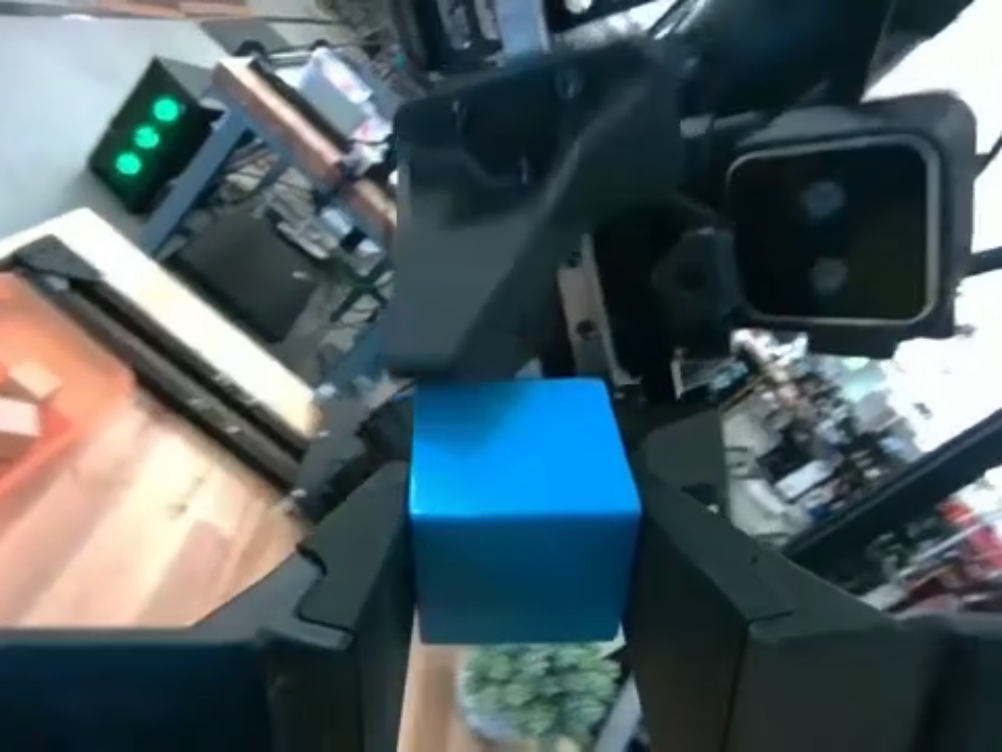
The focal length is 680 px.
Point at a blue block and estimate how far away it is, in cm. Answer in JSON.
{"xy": [522, 489], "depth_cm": 8.7}
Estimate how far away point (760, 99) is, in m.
0.174
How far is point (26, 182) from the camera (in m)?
2.081
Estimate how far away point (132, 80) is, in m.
3.045
